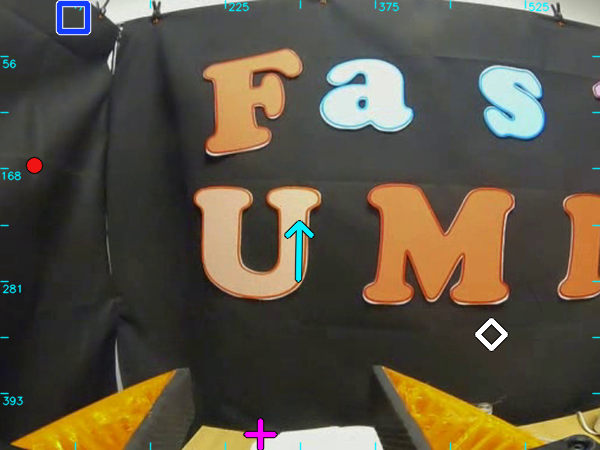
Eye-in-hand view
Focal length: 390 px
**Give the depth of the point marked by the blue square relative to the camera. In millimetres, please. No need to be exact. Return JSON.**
{"result_mm": 805}

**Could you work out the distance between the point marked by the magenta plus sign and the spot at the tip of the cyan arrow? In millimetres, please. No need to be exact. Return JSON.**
{"result_mm": 641}

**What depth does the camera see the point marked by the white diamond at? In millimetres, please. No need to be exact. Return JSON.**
{"result_mm": 809}

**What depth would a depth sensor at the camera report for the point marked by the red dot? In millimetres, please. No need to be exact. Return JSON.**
{"result_mm": 732}

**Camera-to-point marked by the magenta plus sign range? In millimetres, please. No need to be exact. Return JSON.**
{"result_mm": 857}

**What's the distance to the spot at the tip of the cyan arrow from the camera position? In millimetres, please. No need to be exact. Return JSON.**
{"result_mm": 898}

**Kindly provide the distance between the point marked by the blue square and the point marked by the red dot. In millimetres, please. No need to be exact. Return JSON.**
{"result_mm": 544}

